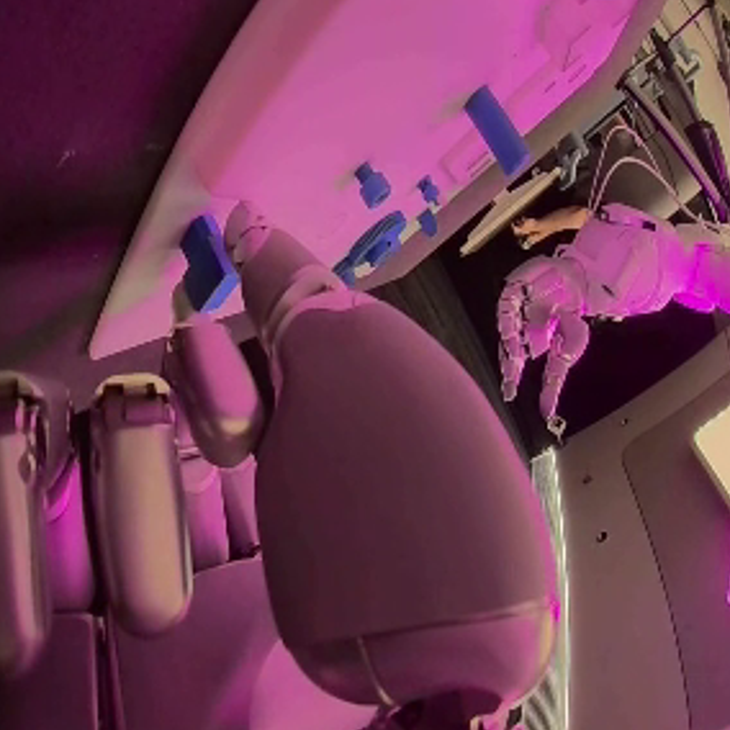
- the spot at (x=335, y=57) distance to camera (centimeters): 7.6
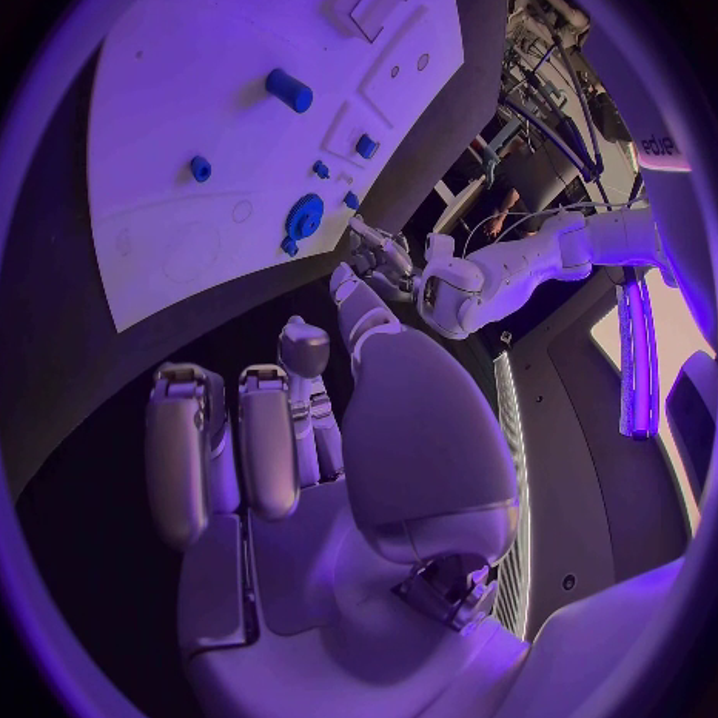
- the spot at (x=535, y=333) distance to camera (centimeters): 186.1
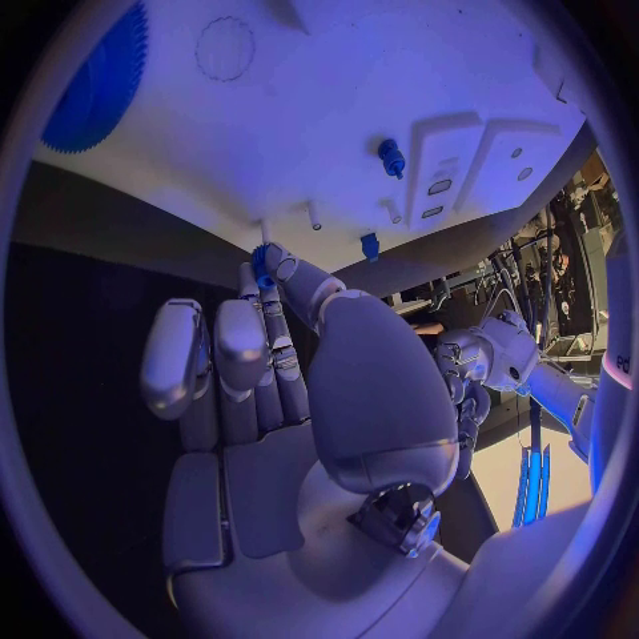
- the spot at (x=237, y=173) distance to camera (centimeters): 8.6
